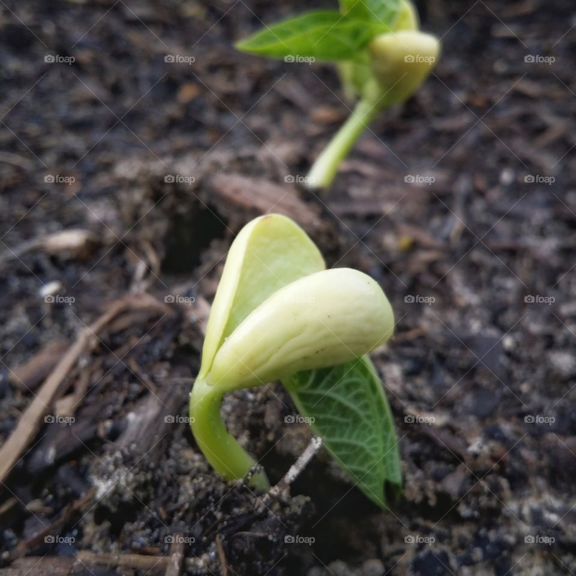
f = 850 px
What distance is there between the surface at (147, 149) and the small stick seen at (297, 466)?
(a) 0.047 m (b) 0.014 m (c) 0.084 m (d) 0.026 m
(c) 0.084 m
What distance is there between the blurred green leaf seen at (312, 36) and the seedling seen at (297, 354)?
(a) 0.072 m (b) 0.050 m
(b) 0.050 m
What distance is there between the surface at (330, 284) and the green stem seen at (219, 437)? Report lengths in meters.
0.020 m
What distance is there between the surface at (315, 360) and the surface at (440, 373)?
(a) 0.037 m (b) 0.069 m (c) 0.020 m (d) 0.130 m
(a) 0.037 m
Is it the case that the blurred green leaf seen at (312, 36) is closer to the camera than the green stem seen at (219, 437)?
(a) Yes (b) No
(b) No
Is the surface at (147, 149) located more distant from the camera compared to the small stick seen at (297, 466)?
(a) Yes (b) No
(a) Yes
